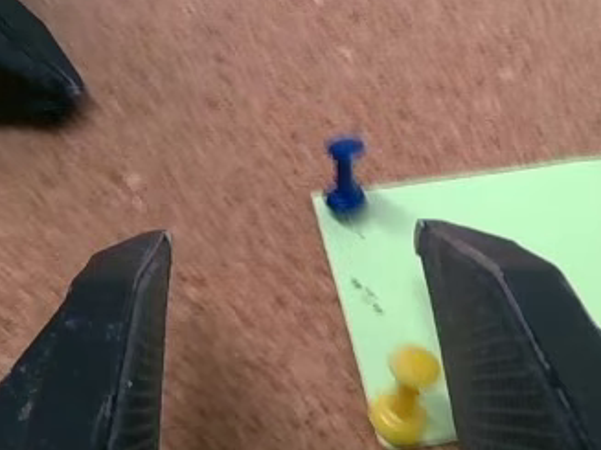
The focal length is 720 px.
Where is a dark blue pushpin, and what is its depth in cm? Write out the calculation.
Pixel: (342, 197)
Endpoints: (345, 138), (345, 213)
Span in pixels = 213 - 138 = 75 px
Physical span ≈ 1.4 cm
Depth = focal length * physical span / span in pixels = 720 * 1.4 / 75 = 13.4 cm
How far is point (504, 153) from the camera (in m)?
0.143
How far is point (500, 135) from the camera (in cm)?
14.7
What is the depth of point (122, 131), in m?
0.156
